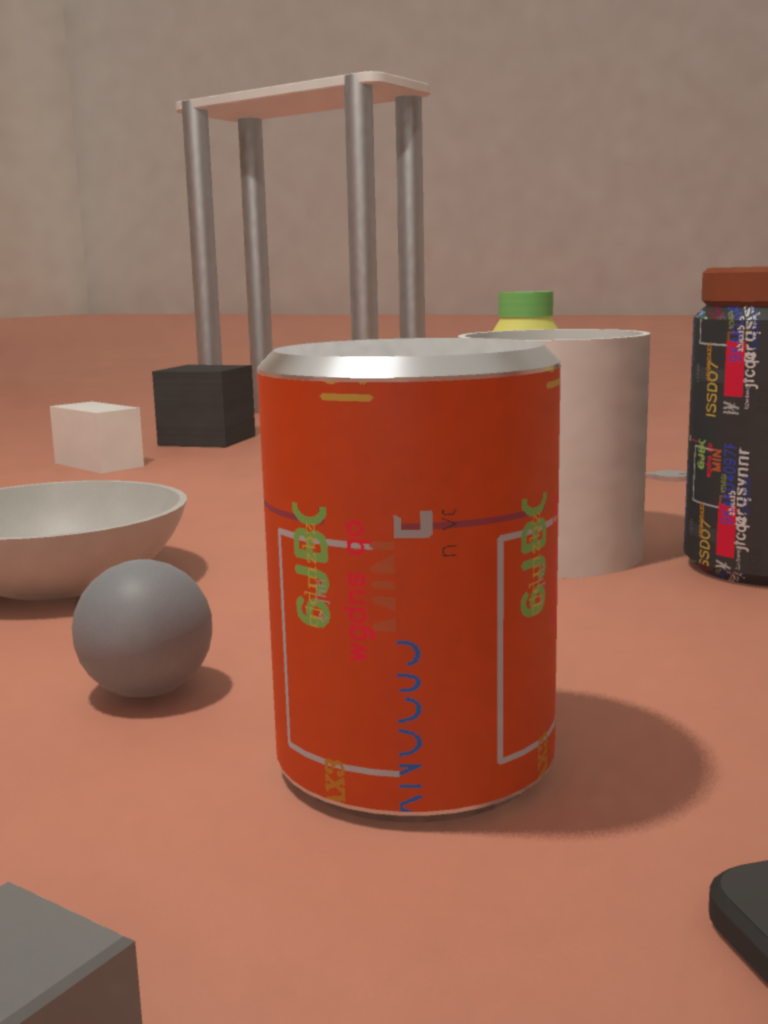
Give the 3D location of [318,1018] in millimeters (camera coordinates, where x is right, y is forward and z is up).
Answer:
(-12, 181, -89)

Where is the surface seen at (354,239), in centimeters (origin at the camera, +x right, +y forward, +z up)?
(-2.3, 81.4, 21.5)

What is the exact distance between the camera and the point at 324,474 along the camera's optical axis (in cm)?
22.9

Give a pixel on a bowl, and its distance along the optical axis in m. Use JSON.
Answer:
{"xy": [82, 551], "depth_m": 0.398}

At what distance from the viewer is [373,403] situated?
0.220 meters

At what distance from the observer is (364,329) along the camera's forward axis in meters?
0.828

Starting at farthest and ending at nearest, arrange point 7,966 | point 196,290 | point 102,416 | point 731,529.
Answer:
point 196,290
point 102,416
point 731,529
point 7,966

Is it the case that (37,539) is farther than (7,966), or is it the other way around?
(37,539)

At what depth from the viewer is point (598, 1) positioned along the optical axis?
9.511 ft

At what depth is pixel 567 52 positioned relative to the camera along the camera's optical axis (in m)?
2.980

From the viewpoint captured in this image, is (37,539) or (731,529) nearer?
(37,539)

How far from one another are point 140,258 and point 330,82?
3.588m

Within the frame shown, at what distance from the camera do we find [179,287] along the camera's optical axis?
13.424ft

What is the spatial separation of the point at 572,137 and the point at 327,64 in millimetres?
962

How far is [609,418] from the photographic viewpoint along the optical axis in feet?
1.403

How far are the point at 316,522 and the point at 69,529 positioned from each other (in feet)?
0.947

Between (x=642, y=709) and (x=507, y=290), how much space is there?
9.996 ft

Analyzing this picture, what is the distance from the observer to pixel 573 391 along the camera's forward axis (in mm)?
421

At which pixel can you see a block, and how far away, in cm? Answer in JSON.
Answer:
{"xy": [97, 436], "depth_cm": 70.1}
